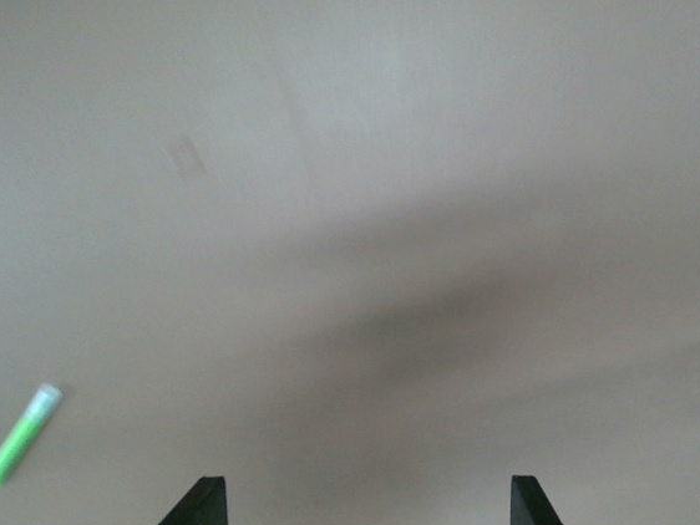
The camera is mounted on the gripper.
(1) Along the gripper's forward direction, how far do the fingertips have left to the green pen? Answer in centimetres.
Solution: 26.8 centimetres
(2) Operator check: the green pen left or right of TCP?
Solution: left
